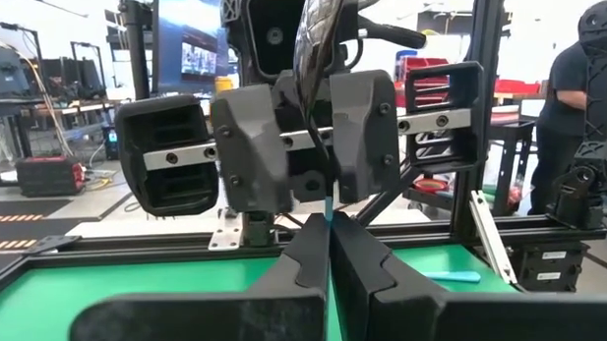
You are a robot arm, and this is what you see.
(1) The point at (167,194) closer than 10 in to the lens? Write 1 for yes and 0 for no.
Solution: 1
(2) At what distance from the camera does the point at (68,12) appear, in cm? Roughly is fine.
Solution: That's 435 cm.
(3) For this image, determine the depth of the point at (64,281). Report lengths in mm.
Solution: Estimated at 466 mm.
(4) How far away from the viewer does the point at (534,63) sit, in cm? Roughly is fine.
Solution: The camera is 418 cm from the point at (534,63).
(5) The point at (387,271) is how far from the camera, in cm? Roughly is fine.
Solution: It's about 6 cm away.
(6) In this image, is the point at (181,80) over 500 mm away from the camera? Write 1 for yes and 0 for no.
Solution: 1
